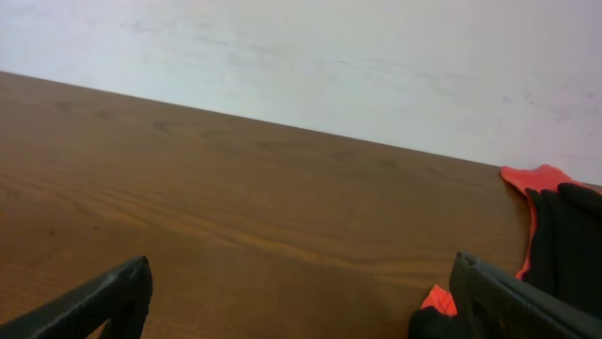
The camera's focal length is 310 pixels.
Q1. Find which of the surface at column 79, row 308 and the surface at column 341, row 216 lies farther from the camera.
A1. The surface at column 341, row 216.

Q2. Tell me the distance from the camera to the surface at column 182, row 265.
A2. 29.8 cm.

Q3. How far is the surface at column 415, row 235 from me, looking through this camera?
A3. 38.0 cm.

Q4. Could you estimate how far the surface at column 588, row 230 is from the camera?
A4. 39.9 cm.

